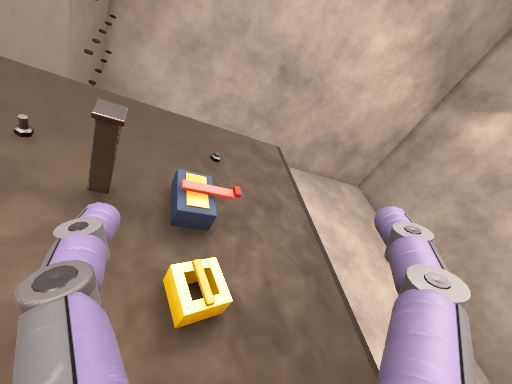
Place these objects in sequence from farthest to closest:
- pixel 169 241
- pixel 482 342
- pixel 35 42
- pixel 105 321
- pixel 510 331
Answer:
1. pixel 482 342
2. pixel 510 331
3. pixel 35 42
4. pixel 169 241
5. pixel 105 321

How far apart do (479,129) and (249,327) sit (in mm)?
2464

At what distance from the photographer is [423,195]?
224.8 cm

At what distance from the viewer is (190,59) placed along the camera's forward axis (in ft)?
5.309

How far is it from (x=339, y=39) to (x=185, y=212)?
5.970ft

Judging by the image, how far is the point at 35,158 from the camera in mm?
356

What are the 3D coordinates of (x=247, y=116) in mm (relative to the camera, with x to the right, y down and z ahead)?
(-65, -576, 1981)

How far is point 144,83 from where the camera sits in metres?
1.664

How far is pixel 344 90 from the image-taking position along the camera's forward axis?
6.529ft

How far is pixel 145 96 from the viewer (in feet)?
5.651

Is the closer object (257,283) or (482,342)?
(257,283)

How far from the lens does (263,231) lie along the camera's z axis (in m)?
0.466

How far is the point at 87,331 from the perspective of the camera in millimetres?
62

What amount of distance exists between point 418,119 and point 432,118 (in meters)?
0.107

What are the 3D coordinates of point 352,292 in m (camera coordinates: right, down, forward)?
(0.615, 0.640, 1.654)

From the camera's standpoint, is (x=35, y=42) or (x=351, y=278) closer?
(x=35, y=42)

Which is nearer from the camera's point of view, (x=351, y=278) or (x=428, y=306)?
(x=428, y=306)

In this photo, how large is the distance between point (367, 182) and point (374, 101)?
3.122 feet

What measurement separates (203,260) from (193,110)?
67.64 inches

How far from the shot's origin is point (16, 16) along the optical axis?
0.770 meters

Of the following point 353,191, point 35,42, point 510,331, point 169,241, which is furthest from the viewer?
point 353,191

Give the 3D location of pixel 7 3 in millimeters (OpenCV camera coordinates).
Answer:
(-714, -542, 746)
